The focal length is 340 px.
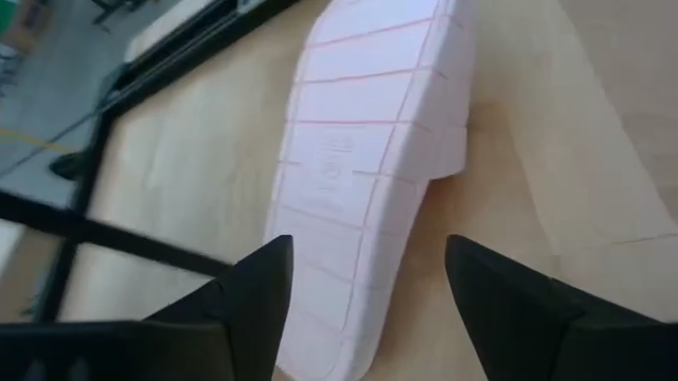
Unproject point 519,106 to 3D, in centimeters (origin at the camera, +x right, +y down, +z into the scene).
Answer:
(10.5, -5.1, 20.0)

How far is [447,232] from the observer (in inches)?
7.74

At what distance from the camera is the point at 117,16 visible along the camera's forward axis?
11.298 ft

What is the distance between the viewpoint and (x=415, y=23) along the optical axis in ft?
0.516

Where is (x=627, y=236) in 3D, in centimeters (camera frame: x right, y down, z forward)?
(12.9, 1.9, 15.2)

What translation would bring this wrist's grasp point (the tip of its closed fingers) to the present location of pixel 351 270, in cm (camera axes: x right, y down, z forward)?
(-0.6, 1.7, 5.1)

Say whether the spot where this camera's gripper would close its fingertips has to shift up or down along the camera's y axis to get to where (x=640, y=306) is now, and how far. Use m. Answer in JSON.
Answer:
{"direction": "down", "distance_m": 0.028}

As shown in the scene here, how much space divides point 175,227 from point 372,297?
263mm

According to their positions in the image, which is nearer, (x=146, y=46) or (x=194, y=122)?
(x=194, y=122)

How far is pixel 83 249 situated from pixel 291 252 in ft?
1.504

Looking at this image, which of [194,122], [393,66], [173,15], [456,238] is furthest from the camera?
[173,15]

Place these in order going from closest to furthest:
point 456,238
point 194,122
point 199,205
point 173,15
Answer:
1. point 456,238
2. point 199,205
3. point 194,122
4. point 173,15

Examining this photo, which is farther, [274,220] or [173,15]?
[173,15]

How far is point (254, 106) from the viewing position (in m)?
0.345

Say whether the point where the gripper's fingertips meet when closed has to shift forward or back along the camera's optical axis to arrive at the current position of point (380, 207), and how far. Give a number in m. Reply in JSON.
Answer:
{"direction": "forward", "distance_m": 0.043}

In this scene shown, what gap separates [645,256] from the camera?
0.482 feet

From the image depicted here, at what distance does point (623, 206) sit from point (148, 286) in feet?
1.220

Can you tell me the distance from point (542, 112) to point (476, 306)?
0.494 feet

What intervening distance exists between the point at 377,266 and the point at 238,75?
308 millimetres

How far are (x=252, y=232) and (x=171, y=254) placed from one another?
0.082 meters

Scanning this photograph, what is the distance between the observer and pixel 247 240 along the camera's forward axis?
0.924 feet

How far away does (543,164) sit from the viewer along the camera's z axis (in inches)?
7.16

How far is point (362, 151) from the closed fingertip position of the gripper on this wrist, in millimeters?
65

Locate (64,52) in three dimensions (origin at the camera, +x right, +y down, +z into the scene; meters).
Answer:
(-3.350, -1.708, 4.094)

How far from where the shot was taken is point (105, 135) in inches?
19.80

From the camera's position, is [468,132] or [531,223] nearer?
[531,223]

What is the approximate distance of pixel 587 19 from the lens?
0.199 metres
